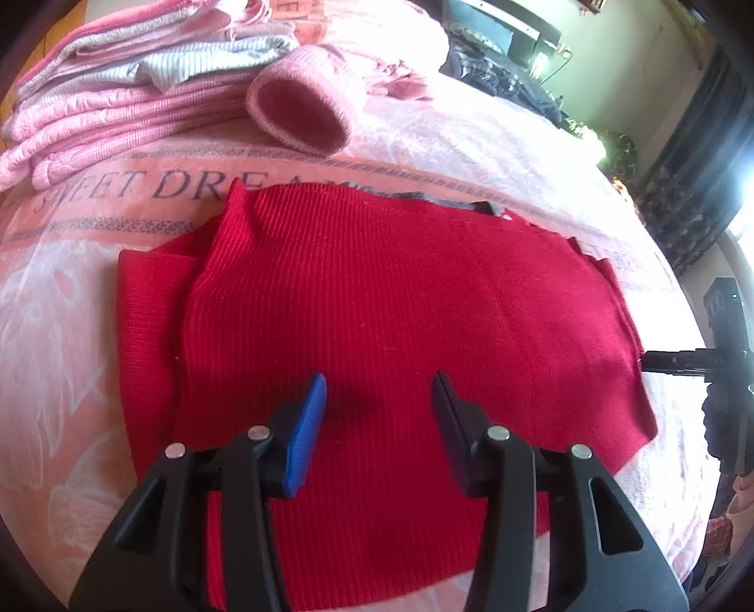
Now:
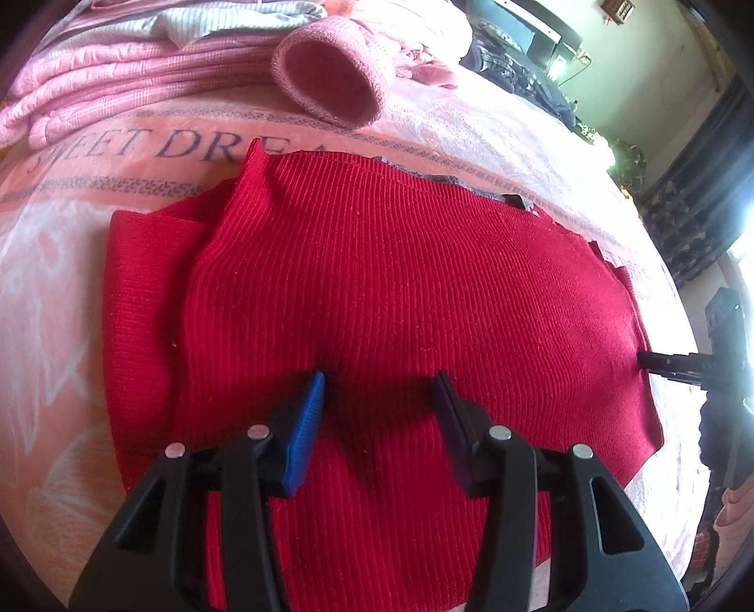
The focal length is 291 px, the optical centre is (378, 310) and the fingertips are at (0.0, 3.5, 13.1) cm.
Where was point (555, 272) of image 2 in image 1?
[522, 272]
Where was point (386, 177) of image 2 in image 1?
[353, 201]
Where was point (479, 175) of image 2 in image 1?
[449, 186]
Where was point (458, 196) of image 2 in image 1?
[423, 210]
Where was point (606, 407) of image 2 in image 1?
[583, 398]
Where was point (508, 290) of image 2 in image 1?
[467, 294]
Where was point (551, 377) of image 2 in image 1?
[510, 371]
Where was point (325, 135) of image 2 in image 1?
[300, 165]
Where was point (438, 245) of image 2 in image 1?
[399, 258]
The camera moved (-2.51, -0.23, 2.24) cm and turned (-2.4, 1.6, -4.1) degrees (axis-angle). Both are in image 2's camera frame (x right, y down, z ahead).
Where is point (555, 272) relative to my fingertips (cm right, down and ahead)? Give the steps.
In image 1: (522, 272)
Lens distortion: too large to triangulate
Depth ≈ 20.3 cm
Right of the camera ≈ 14.4 cm
Down from the camera ≈ -3.1 cm
Offset = (right, down, depth) − fingertips = (14.4, -3.1, 20.3) − (0.0, 3.5, 13.1) = (14.4, -6.6, 7.2) cm
Between the fingers? no
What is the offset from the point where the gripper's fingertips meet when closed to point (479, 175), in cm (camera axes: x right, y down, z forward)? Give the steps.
In image 1: (449, 186)
Lens distortion: too large to triangulate
Depth ≈ 26.6 cm
Right of the camera ≈ 10.5 cm
Down from the camera ≈ -14.1 cm
Offset = (right, down, depth) − fingertips = (10.5, -14.1, 26.6) − (0.0, 3.5, 13.1) = (10.5, -17.6, 13.5) cm
Between the fingers? no
